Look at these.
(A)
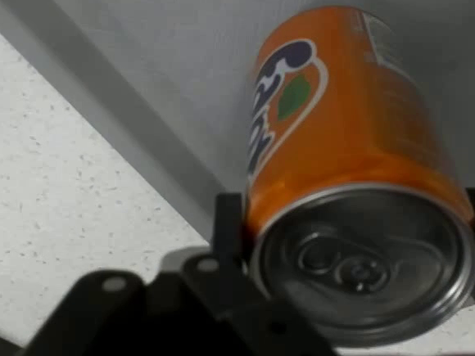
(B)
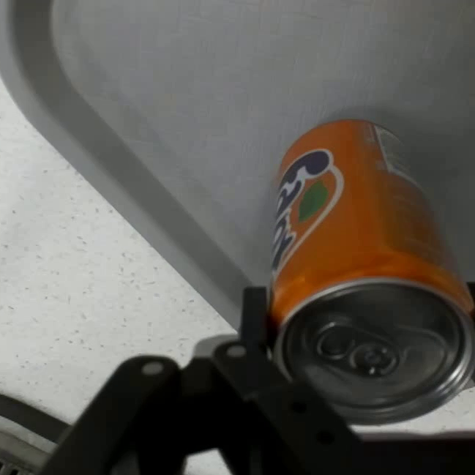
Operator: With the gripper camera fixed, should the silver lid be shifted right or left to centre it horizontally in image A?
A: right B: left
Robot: B
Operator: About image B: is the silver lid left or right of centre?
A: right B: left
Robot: A
